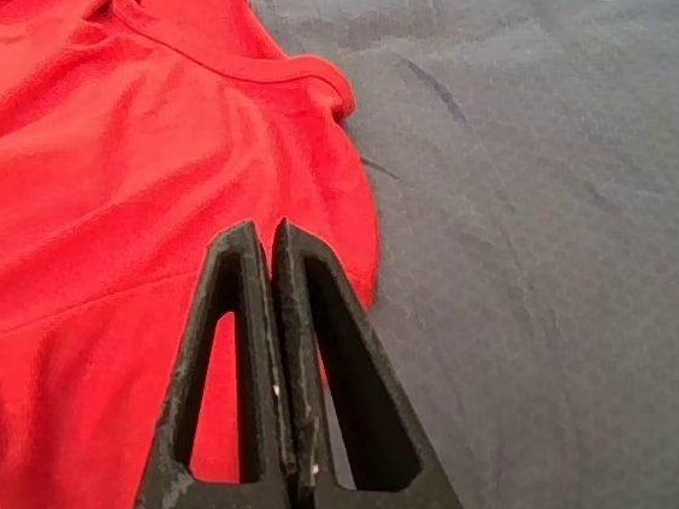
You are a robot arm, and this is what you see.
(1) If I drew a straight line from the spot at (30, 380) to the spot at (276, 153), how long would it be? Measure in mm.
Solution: Around 108 millimeters
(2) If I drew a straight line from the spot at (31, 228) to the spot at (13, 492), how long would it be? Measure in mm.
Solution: Around 92 millimeters
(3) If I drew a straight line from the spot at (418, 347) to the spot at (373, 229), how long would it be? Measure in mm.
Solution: Around 37 millimeters
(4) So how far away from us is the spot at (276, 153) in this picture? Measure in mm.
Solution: Around 258 millimeters
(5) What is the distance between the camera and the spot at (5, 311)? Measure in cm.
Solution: Around 23.7 centimeters
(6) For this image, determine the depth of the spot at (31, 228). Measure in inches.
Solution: Around 10.2 inches
